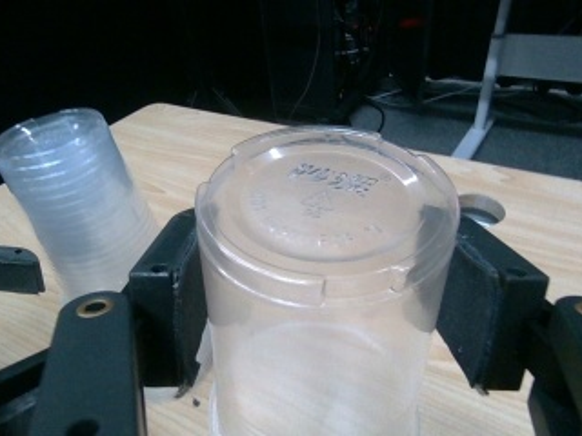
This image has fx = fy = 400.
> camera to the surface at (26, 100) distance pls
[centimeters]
101
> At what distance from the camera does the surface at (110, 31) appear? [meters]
1.18
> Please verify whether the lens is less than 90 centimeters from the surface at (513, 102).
nope
